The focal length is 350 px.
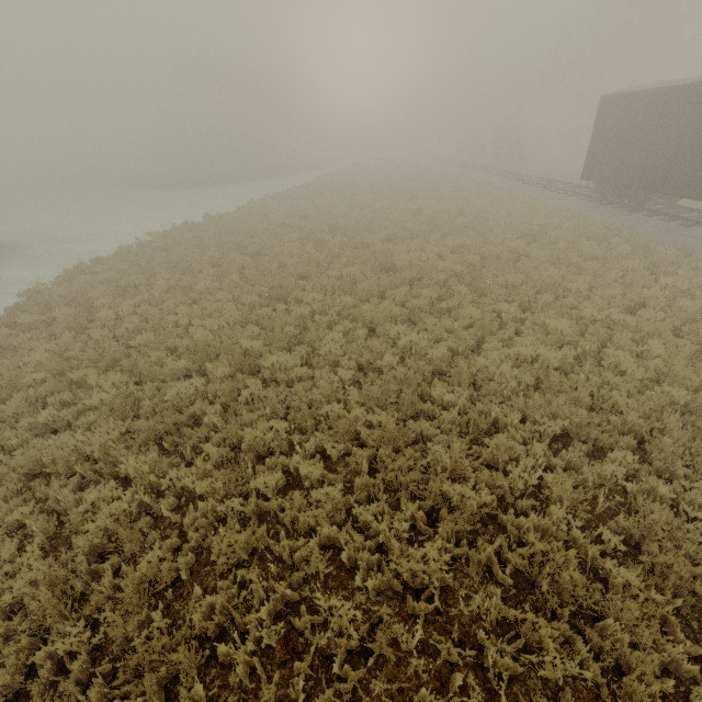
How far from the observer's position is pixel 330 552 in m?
4.54

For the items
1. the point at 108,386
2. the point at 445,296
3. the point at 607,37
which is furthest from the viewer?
the point at 607,37

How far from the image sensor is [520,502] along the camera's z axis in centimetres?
504

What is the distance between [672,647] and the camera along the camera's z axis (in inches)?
142

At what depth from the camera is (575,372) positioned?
7.66 m

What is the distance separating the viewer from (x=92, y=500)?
17.5ft

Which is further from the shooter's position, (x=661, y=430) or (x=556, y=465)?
(x=661, y=430)

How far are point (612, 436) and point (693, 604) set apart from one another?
2.65 m

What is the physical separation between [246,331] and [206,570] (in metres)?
6.41

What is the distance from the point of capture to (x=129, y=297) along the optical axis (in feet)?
42.8

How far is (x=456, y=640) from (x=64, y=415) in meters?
8.21

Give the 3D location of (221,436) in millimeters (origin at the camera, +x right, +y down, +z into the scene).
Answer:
(-2432, 1590, 6566)

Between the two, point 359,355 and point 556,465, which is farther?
point 359,355

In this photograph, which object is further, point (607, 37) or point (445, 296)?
point (607, 37)

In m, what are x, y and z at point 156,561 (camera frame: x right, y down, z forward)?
(-2.57, 2.77, 4.63)

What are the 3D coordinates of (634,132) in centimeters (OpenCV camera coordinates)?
(1238, -955, 1532)

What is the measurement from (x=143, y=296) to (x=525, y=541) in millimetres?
14199

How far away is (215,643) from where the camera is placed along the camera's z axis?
3807 millimetres

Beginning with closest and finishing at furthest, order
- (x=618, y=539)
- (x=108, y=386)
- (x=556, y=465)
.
(x=618, y=539)
(x=556, y=465)
(x=108, y=386)

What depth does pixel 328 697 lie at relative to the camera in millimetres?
3525
